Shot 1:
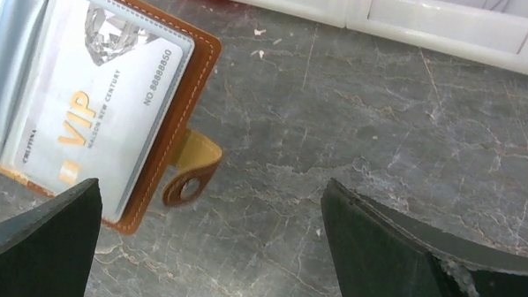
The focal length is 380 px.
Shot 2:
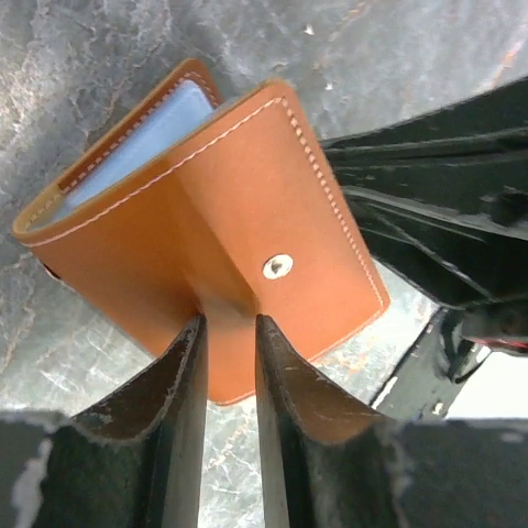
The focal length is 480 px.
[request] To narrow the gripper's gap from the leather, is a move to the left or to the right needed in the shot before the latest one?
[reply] Left
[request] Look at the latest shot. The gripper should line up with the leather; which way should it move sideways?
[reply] Left
